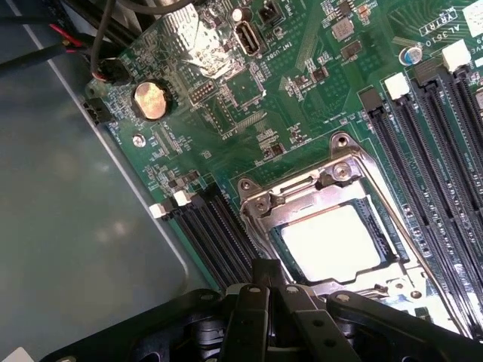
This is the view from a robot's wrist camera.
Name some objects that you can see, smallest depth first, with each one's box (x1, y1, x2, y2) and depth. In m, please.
1. black RAM slot: [392, 97, 483, 302], 0.131 m
2. black RAM slot: [369, 109, 481, 336], 0.143 m
3. green motherboard: [87, 0, 483, 311], 0.151 m
4. black RAM slot: [165, 186, 257, 290], 0.179 m

